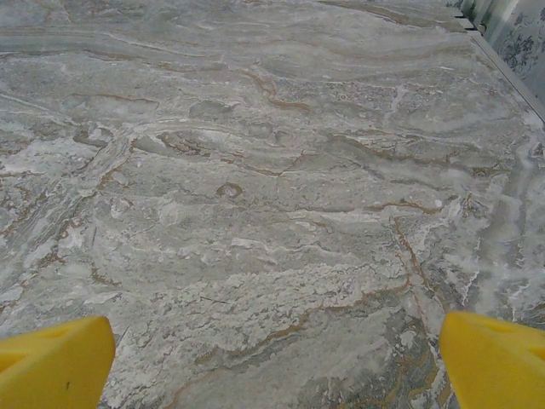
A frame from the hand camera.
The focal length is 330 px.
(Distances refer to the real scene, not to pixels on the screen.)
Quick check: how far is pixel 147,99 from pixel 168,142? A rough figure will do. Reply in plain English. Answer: That's roughly 52mm.
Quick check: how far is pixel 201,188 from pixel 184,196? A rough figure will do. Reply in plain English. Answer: That's roughly 11mm.
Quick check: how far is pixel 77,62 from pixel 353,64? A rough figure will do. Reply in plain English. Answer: That's roughly 233mm.
